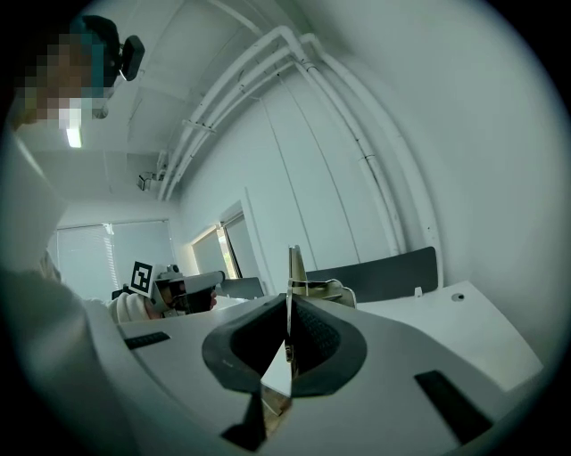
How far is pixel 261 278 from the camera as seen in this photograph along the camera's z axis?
1246 mm

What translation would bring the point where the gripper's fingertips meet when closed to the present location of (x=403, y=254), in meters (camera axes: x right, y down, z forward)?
(0.597, 0.079, 0.442)

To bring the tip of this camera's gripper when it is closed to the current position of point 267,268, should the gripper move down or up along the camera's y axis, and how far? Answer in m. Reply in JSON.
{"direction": "down", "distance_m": 0.321}

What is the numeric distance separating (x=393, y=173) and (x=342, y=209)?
0.37 meters

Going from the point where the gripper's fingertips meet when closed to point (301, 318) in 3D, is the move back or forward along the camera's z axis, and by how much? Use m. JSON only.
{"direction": "back", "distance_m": 0.018}

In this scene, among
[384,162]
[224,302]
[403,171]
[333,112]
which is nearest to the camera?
[403,171]

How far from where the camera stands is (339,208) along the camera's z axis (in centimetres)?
83.4

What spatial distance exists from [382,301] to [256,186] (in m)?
1.30

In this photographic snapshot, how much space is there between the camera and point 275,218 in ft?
3.67

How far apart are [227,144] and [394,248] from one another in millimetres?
1893

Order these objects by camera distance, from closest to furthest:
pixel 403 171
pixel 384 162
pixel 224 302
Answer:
1. pixel 403 171
2. pixel 384 162
3. pixel 224 302

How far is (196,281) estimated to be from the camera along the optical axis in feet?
0.67

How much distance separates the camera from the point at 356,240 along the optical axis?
2.606 feet

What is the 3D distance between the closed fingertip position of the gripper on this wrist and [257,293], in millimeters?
1265

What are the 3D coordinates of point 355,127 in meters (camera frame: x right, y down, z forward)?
(0.408, -0.604, 0.641)

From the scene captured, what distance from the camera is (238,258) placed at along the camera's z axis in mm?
1820

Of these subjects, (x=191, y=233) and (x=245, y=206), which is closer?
(x=245, y=206)

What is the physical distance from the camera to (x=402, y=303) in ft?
1.73

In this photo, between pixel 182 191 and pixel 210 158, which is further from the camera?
pixel 182 191

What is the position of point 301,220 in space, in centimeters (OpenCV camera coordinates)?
(10.3, -5.9, 99.0)

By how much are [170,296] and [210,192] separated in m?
1.82

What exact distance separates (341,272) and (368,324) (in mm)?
762

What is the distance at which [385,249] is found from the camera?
27.58 inches

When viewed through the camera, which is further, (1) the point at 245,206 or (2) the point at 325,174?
(1) the point at 245,206

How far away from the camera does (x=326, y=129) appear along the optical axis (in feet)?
2.65

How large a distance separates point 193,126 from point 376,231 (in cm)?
201.4

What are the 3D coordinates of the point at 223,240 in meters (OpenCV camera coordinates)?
(-0.954, 0.188, 1.891)
